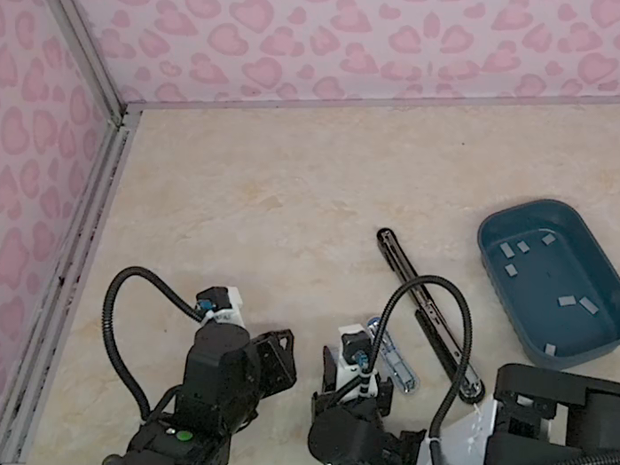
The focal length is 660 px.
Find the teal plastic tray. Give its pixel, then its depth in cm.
(541, 243), 103.1 cm
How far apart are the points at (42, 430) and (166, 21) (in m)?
0.649
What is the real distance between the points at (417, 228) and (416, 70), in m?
0.312
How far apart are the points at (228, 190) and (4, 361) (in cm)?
40.1
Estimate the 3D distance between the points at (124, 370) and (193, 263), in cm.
37.6
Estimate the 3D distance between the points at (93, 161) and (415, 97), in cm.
60.4
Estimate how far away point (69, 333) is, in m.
0.960
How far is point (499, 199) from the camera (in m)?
1.093
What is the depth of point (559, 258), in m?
1.022
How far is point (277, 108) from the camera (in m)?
1.258
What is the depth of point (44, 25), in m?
1.058
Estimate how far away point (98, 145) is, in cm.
123.5
